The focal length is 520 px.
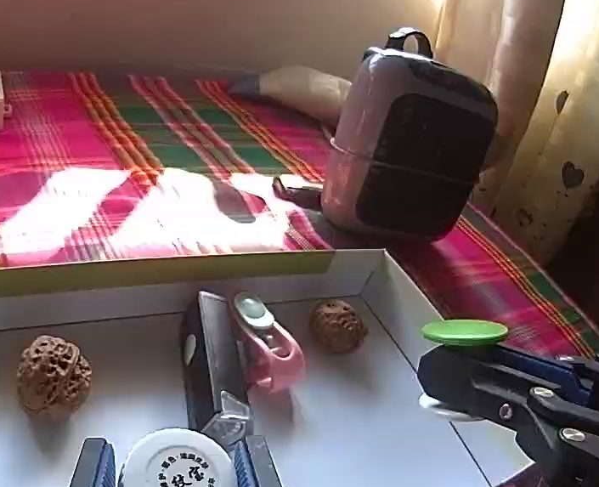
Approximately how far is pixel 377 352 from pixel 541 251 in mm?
842

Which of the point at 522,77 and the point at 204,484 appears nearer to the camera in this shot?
the point at 204,484

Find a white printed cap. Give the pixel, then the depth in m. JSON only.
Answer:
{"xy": [172, 479], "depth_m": 0.102}

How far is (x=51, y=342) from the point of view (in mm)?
173

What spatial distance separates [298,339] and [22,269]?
0.460ft

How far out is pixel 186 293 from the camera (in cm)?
24.2

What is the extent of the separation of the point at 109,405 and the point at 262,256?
103 millimetres

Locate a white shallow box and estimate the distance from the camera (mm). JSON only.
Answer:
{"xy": [140, 280], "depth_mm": 223}

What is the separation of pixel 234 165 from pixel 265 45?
26.0 centimetres

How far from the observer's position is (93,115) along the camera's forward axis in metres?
0.406

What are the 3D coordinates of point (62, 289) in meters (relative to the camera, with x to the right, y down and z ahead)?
(-0.099, 0.018, 0.203)

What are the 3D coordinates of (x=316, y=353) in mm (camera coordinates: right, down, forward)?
(9, 55, 262)

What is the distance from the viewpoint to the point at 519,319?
0.384 metres

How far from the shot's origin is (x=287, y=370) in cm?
22.3

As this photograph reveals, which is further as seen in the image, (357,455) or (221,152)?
(221,152)

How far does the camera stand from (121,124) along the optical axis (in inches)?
16.09

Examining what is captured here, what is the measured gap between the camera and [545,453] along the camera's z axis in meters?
0.121

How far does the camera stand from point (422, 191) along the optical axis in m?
0.361
